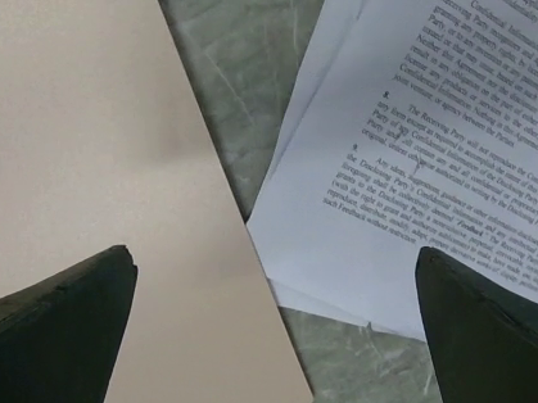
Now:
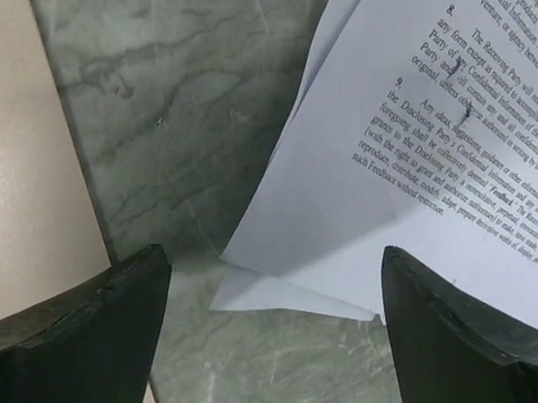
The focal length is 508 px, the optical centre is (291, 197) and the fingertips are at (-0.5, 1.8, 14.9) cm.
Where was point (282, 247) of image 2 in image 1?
[284, 263]
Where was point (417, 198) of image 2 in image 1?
[389, 230]
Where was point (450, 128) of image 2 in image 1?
[406, 177]
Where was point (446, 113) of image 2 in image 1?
[399, 166]
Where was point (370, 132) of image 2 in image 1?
[336, 183]
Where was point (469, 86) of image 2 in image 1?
[415, 146]
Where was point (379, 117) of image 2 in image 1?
[342, 172]
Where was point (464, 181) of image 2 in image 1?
[429, 217]
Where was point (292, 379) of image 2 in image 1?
[310, 372]
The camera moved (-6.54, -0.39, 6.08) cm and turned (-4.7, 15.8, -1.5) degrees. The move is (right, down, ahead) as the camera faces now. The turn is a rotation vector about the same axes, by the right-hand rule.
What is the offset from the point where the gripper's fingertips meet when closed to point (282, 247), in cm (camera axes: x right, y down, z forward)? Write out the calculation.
In image 1: (284, 263)
Lens distortion: small
With the camera's turn undone = (284, 263) rotated by (4.7, -15.8, 1.5) degrees = (139, 221)
Shift in x = 139 - 282 = -143 px
Pixels from centre = 139 - 291 = -152 px
Depth = (focal length * move right - pixels from centre * move ahead) / shift = (508 * (-6.54) - (-152) * 6.08) / (-143) = (-3322.32 - (-924.16)) / (-143) = -2398.16 / (-143) = 16.8 cm
Right of the camera = (x - centre x) * depth / focal length = (282 - 291) * 16.8 / 508 = -0.3 cm
Down from the camera = (y - centre y) * depth / focal length = (247 - 197) * 16.8 / 508 = 1.7 cm
From the fingertips = (right, down, depth) - fingertips = (-0.3, 1.7, 16.8) - (-0.5, 1.8, 14.9) = (0.2, -0.1, 1.9) cm
Between the fingers? maybe
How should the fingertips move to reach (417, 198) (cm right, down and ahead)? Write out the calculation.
In image 1: (389, 230)
Lens distortion: small
With the camera's turn undone = (389, 230) rotated by (4.7, -15.8, 1.5) degrees = (247, 189)
Shift in x = 247 - 417 = -170 px
Pixels from centre = 247 - 291 = -44 px
Depth = (focal length * move right - pixels from centre * move ahead) / shift = (508 * (-6.54) - (-44) * 6.08) / (-170) = (-3322.32 - (-267.52)) / (-170) = -3054.8 / (-170) = 18.0 cm
Right of the camera = (x - centre x) * depth / focal length = (417 - 291) * 18.0 / 508 = 4.5 cm
Down from the camera = (y - centre y) * depth / focal length = (198 - 197) * 18.0 / 508 = 0.0 cm
From the fingertips = (right, down, depth) - fingertips = (4.5, 0.0, 18.0) - (-0.5, 1.8, 14.9) = (5.0, -1.8, 3.1) cm
Between the fingers? no
